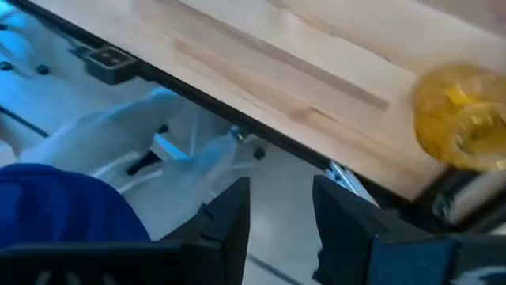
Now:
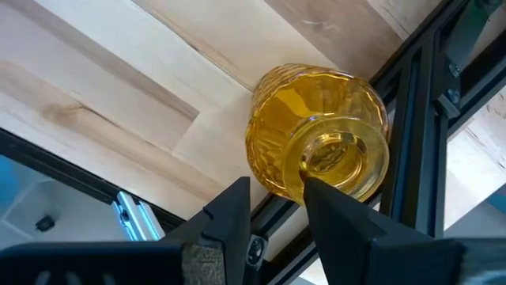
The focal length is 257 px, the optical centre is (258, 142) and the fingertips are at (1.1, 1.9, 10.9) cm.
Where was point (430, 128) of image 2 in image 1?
out of view
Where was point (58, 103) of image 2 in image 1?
[298, 109]
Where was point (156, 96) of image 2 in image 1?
[358, 96]
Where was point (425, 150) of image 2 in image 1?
out of view
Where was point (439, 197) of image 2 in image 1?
out of view
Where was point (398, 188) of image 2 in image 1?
out of view
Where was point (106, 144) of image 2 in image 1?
[325, 132]
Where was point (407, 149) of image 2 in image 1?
out of view
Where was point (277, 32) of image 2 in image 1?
[456, 33]
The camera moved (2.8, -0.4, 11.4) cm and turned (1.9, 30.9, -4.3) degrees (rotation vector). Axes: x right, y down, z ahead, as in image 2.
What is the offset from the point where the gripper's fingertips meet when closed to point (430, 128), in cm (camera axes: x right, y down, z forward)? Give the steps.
Match in image 1: out of view, so can't triangulate
Estimated depth ≈ 14.3 cm
Right of the camera = (x − centre x) × depth ÷ focal length = (430 − 258) × 14.3 ÷ 257 = 9.6 cm
Down from the camera = (y − centre y) × depth ÷ focal length = (128 − 142) × 14.3 ÷ 257 = -0.8 cm
From the fingertips = (right, down, depth) − fingertips = (9.6, -0.8, 14.3) − (1.1, 1.9, 10.9) = (8.5, -2.7, 3.4) cm
Between the fingers? no
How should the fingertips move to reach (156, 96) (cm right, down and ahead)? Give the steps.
Match in image 1: (358, 96)
Lens distortion: small
Corrected for the turn = (358, 96) rotated by (-1.9, -30.9, 4.3) degrees = (217, 109)
Shift in x = 217 − 156 = 61 px
Pixels from centre = 217 − 258 = -41 px
Depth = (focal length × move right − pixels from centre × move ahead) ÷ shift = (257 × 2.8 − (-41) × 11.4) ÷ 61 = (719.6 − (-467.4)) ÷ 61 = 1187 ÷ 61 = 19.5 cm
Right of the camera = (x − centre x) × depth ÷ focal length = (156 − 258) × 19.5 ÷ 257 = -7.7 cm
Down from the camera = (y − centre y) × depth ÷ focal length = (96 − 142) × 19.5 ÷ 257 = -3.5 cm
From the fingertips = (right, down, depth) − fingertips = (-7.7, -3.5, 19.5) − (1.1, 1.9, 10.9) = (-8.8, -5.4, 8.6) cm
Between the fingers? no
